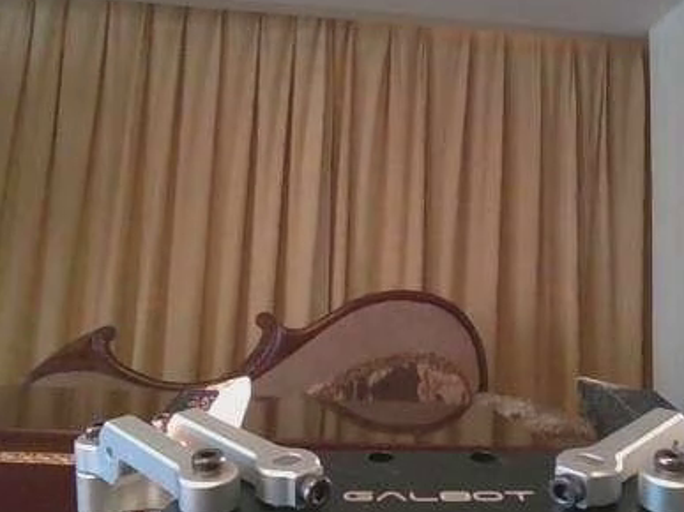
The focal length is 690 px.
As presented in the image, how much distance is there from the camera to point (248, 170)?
3.105 meters

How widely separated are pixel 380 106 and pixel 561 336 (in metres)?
1.332

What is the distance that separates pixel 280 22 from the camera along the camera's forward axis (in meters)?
3.170

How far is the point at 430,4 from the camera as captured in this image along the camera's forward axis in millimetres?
2851

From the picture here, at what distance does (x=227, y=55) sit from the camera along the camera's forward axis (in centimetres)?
314.4

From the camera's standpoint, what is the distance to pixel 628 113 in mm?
3226

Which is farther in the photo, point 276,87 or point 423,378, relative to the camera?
point 276,87

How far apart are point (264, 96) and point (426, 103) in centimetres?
74.7

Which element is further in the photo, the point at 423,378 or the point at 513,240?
the point at 513,240

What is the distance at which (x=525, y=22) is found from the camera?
9.652 ft

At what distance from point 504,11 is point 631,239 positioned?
1.210 metres

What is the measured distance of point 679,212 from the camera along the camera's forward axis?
252.5 cm

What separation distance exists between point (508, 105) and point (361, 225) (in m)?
0.908

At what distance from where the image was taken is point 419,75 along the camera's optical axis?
3201 mm

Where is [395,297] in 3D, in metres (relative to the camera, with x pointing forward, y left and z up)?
(2.532, -0.197, -0.151)

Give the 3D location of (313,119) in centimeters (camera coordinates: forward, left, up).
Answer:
(309.8, 12.3, 61.5)

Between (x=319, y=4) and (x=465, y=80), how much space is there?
0.772 m

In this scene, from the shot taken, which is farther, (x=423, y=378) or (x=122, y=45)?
(x=122, y=45)

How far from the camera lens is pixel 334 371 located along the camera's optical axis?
2.418 m

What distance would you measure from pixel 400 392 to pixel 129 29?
6.820 ft

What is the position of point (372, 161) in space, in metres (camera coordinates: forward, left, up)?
(3.145, -0.141, 0.432)
